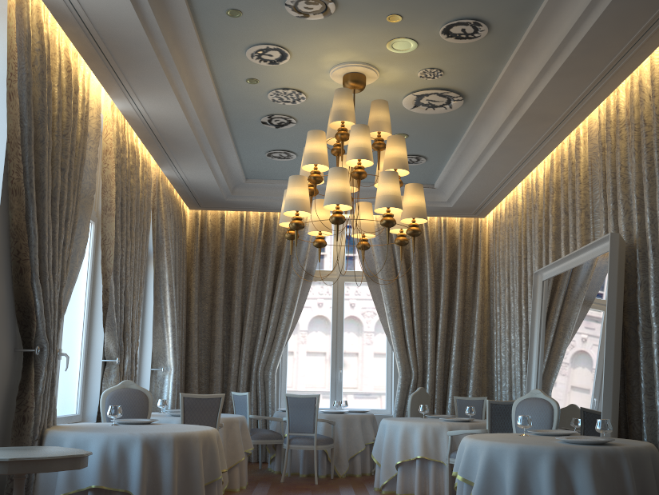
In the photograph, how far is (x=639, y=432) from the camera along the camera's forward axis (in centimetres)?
627

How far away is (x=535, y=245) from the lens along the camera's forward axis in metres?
9.29

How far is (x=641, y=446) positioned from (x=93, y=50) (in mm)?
5503

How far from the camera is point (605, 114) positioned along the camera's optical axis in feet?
23.6

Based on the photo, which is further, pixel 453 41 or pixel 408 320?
pixel 408 320

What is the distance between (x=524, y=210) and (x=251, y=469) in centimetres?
540

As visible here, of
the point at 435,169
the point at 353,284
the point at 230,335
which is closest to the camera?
the point at 435,169

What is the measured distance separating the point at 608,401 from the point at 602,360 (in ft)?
1.50

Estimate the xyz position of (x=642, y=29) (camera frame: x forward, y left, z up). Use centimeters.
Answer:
(566, -249, 172)

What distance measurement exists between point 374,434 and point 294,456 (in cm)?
116

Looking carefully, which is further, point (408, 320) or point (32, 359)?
point (408, 320)

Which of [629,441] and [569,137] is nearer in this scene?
[629,441]

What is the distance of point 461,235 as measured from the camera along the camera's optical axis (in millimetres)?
11880

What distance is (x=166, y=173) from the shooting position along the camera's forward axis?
32.2ft

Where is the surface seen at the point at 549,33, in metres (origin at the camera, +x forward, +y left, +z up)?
(6.16, -1.90, 1.84)

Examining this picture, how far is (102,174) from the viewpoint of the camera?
7699 millimetres

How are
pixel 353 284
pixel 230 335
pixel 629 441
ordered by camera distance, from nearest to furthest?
1. pixel 629 441
2. pixel 230 335
3. pixel 353 284

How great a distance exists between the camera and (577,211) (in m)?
7.83

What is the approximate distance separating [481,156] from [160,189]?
14.5 feet

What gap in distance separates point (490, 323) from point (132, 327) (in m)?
6.06

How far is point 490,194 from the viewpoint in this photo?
10500 millimetres

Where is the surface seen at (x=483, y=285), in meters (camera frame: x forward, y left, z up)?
(11.69, -2.55, -0.64)

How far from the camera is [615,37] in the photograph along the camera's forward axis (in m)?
5.79
